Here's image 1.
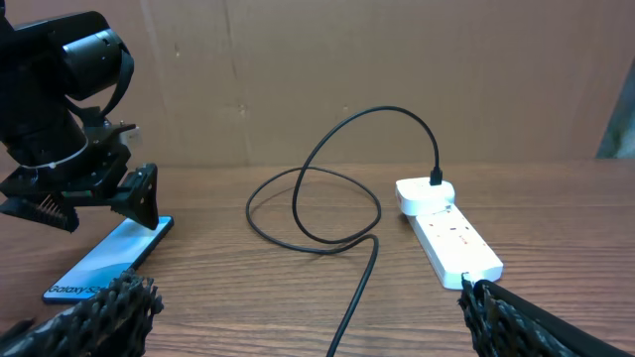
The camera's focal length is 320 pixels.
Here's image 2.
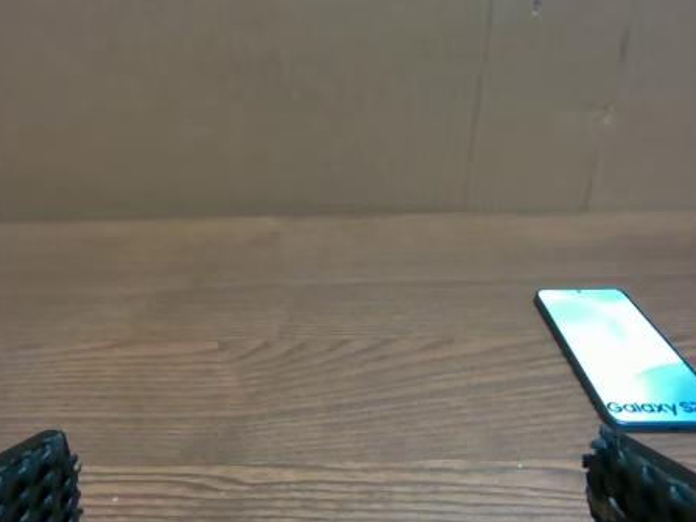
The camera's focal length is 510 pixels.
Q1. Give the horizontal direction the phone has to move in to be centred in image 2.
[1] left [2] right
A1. 1

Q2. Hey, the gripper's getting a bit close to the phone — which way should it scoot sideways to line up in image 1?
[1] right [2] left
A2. 2

